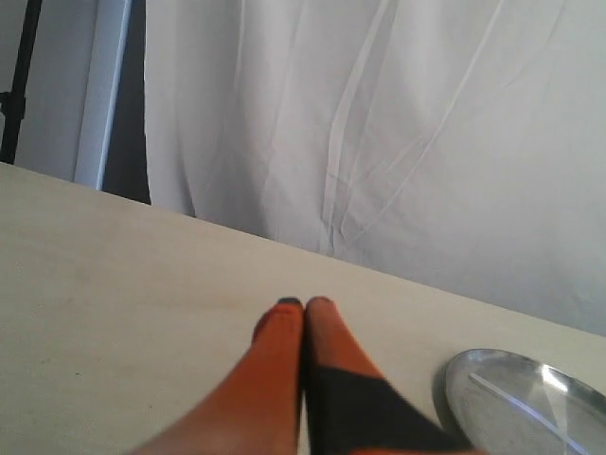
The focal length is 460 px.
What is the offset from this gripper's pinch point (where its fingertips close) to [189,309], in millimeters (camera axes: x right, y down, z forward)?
(-115, 73, 356)

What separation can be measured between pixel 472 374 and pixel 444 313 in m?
0.14

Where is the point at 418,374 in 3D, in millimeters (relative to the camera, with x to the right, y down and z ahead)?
(122, 177, 491)

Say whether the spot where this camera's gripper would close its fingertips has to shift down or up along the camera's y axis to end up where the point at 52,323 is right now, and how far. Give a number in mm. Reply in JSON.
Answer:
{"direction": "down", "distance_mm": 67}

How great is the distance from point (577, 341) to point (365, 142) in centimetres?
43.6

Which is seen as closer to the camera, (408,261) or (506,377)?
(506,377)

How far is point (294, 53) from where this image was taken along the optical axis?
73.0 centimetres

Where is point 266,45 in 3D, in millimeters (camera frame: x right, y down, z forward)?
(-54, -247, 718)

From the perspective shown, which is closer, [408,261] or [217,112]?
[217,112]

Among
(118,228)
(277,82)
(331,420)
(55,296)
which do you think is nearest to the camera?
(331,420)

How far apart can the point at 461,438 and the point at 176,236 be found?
400mm

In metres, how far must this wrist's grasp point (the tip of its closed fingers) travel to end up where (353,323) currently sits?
0.44

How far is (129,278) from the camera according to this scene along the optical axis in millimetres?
495

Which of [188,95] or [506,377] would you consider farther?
[188,95]

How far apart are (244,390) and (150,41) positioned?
738mm

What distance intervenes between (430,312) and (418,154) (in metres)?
0.27

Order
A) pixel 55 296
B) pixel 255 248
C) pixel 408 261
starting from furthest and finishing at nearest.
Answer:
1. pixel 408 261
2. pixel 255 248
3. pixel 55 296

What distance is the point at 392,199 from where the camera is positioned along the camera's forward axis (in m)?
0.81

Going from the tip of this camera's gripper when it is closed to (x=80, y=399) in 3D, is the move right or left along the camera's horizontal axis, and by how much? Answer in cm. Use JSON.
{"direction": "left", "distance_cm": 16.0}

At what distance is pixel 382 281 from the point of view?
2.236ft

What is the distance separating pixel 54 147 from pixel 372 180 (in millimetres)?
641

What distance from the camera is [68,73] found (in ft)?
2.96

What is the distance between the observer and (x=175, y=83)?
2.476ft

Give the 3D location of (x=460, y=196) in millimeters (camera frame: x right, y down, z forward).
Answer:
(272, -16, 801)

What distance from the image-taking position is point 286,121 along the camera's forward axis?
0.77m

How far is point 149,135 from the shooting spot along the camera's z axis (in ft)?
2.50

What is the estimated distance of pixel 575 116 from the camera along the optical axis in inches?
29.12
